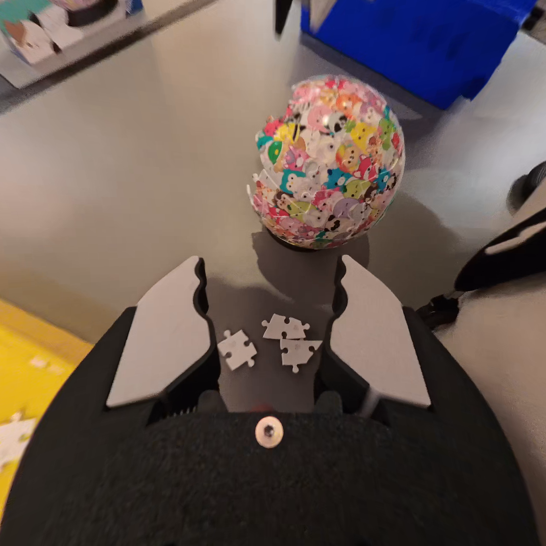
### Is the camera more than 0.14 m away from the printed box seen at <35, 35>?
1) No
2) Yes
2

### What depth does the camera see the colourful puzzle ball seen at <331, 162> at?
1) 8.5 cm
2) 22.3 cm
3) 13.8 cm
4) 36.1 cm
3

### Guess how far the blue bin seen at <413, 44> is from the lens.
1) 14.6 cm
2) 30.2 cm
2

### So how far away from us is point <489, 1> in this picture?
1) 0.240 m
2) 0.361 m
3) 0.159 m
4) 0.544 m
2

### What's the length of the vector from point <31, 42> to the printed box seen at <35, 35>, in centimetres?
1.0 cm

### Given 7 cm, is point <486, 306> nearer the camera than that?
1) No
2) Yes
1

